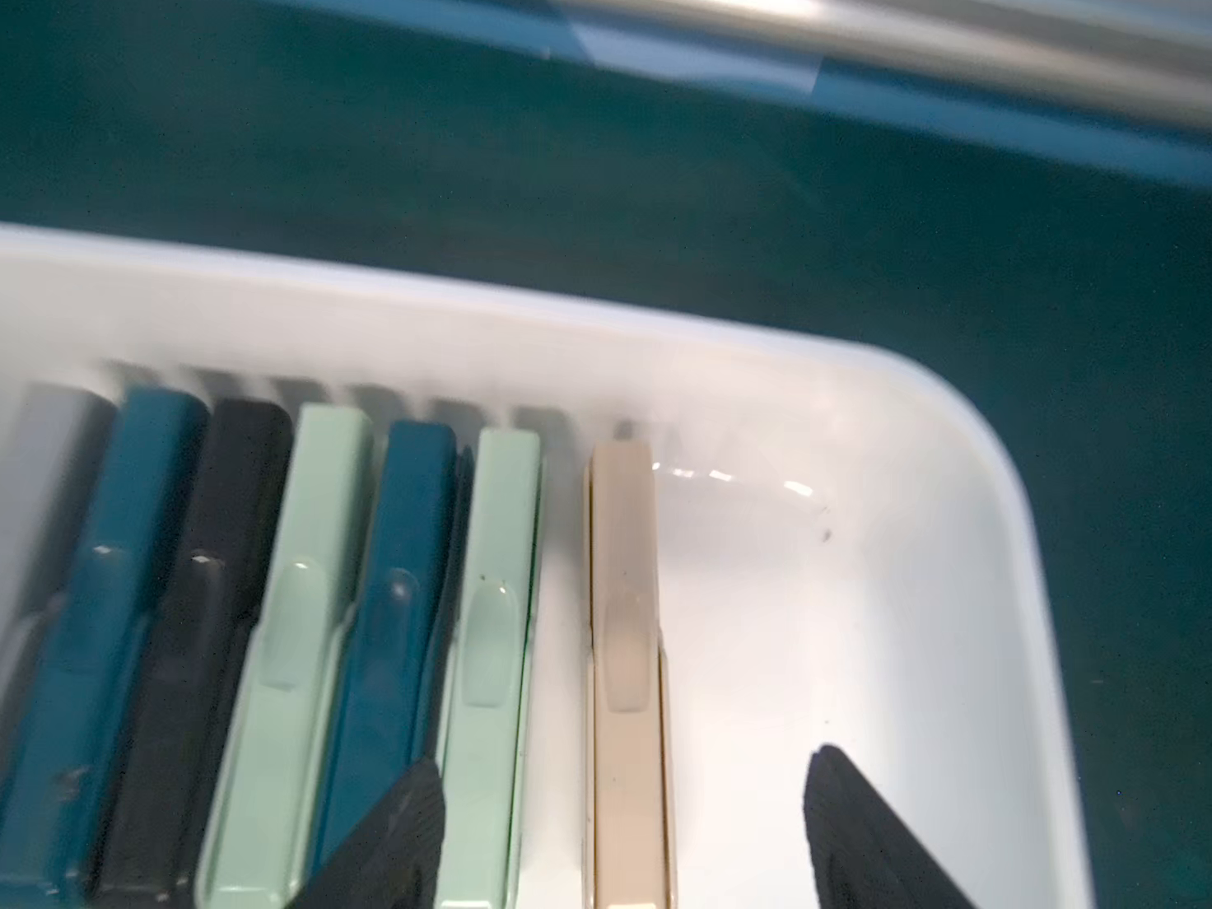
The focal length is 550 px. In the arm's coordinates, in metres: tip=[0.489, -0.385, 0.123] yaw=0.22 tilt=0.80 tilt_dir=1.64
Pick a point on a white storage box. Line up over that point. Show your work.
White storage box: pixel (853, 577)
Going straight down, the gripper lands at: (583, 695)
Gap right in the picture ≈ 0.100 m
Gap up in the picture ≈ 0.033 m
Picture right, in the arm's axes = (cos(yaw), sin(yaw)) = (cos(0.22), sin(0.22)) = (0.976, 0.218)
Picture up, in the arm's axes = (-sin(yaw), cos(yaw)) = (-0.218, 0.976)
Move = gap right · picture right + gap up · picture up = 0.100 · (0.976, 0.218) + 0.033 · (-0.218, 0.976) = (0.090, 0.054) m
Target = tip + move = (0.489, -0.385) + (0.090, 0.054) = (0.579, -0.331) m
Distance to move = √(0.090² + 0.054²) = 0.105 m
Lined up before the move (within 0.02 m)? 0.105 ≥ 0.02, so no
